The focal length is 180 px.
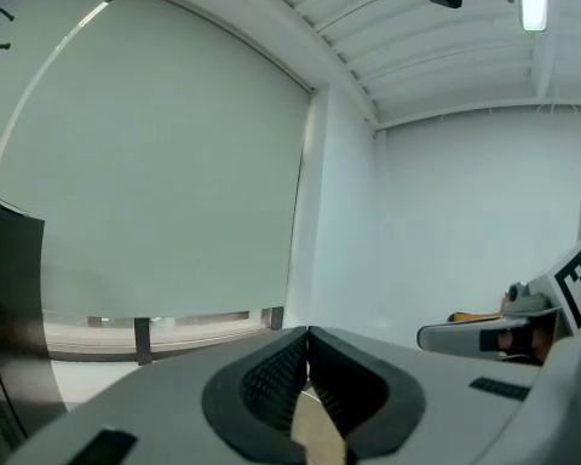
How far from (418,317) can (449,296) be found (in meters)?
0.379

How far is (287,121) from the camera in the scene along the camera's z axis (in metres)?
1.311

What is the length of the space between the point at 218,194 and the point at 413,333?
208.6 cm

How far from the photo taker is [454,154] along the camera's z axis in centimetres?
140.8

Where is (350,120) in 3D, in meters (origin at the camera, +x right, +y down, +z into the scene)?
(0.572, -1.122, 1.601)

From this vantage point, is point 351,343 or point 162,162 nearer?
point 351,343

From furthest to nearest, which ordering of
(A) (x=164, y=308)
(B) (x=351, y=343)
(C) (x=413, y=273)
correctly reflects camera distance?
(C) (x=413, y=273), (A) (x=164, y=308), (B) (x=351, y=343)

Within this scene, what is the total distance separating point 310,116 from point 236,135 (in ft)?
2.591

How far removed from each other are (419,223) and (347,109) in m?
1.369

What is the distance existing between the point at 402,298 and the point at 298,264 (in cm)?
121.7

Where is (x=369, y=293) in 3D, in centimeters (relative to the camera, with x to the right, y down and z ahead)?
(84.9, 66.3, 179.7)

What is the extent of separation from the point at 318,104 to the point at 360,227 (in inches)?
46.57

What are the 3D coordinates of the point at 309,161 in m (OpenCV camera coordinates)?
(0.141, -0.559, 1.385)

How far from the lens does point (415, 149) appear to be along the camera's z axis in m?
1.715

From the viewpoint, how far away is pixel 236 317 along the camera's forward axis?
152.6 cm

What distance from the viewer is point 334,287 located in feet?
4.450

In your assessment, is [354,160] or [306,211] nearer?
[306,211]

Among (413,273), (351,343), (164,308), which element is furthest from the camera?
(413,273)

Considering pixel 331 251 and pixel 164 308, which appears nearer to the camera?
pixel 164 308

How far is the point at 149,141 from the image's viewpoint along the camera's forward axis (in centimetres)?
72.0

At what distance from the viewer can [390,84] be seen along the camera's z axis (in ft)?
4.912

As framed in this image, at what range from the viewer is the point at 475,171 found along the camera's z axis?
125.4 cm

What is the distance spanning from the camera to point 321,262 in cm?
124.6
